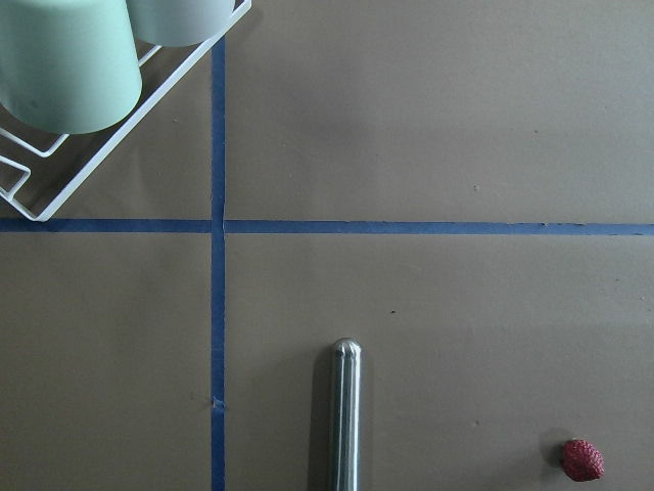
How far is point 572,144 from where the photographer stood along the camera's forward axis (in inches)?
15.69

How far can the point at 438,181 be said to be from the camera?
38.2 cm

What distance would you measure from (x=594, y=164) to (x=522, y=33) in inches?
4.91

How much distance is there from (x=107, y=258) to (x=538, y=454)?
1.231 feet

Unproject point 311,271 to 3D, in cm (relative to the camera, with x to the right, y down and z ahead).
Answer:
(-1.3, 1.8, 36.8)

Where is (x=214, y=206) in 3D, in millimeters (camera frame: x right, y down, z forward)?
(-85, -32, 358)

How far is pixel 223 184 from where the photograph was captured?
0.359m

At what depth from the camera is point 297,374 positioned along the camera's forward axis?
36.6cm

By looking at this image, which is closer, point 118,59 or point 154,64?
point 118,59

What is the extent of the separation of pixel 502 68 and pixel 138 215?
31.1 cm

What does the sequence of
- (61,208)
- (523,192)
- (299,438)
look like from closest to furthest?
1. (61,208)
2. (299,438)
3. (523,192)

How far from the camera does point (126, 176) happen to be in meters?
0.349

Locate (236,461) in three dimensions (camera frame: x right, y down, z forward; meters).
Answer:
(-0.069, 0.161, 0.359)

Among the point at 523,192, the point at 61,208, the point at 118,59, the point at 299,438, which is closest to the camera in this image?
the point at 118,59

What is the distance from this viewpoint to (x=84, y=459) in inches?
13.52

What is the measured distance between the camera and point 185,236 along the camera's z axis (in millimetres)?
355

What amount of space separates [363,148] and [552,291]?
0.645 ft

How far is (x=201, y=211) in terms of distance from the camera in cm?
35.6

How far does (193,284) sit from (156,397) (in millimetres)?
87

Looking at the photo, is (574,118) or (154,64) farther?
(574,118)

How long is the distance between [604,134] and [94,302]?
0.430 meters

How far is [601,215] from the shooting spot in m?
0.402

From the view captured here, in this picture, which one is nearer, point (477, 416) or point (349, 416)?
point (349, 416)
